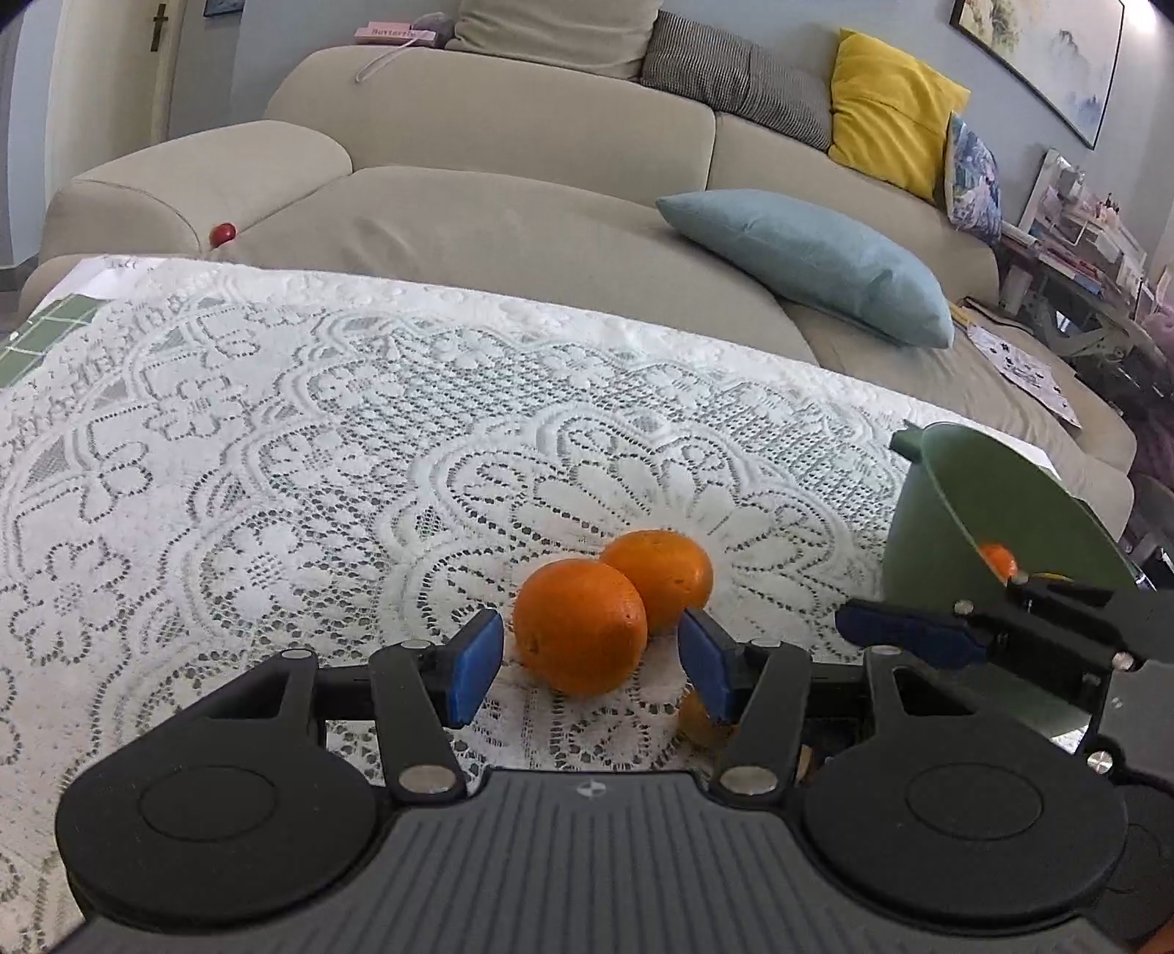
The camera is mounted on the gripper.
If this image were displayed mirrored, would the blue cushion at (808, 253) show up on the right or left half? Answer in JSON.
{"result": "left"}
Would the orange at (580, 627) take up more room on the table than the blue cushion at (808, 253)? Answer in JSON.
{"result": "no"}
Which would need a smaller patch of clear table to be put down, the blue cushion at (808, 253) or the orange at (580, 627)? Answer in JSON.
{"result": "the orange"}
